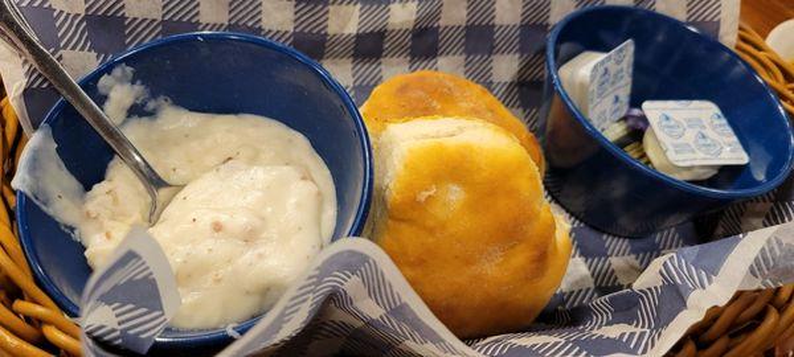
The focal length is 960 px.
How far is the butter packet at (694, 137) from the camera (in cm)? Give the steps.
Edges: (642, 103), (748, 162)
Actual size ≈ 4.4 cm
Size in pixels = √((748 − 642)² + (162 − 103)²) = 121 px
Depth = focal length × actual size / size in pixels = 960 × 4.4 / 121 = 34.9 cm
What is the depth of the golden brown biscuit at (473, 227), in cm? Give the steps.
Edges: (464, 117), (464, 338)
Actual size ≈ 6.6 cm
Size in pixels = 338 − 117 = 221 px
Depth = focal length × actual size / size in pixels = 960 × 6.6 / 221 = 28.7 cm
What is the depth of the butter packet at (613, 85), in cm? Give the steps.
Edges: (631, 38), (600, 131)
Actual size ≈ 3.6 cm
Size in pixels = √((631 − 600)² + (131 − 38)²) = 98 px
Depth = focal length × actual size / size in pixels = 960 × 3.6 / 98 = 35.3 cm
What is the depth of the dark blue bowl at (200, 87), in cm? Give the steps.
Edges: (17, 198), (372, 198)
Actual size ≈ 10.7 cm
Size in pixels = 372 − 17 = 355 px
Depth = focal length × actual size / size in pixels = 960 × 10.7 / 355 = 28.9 cm
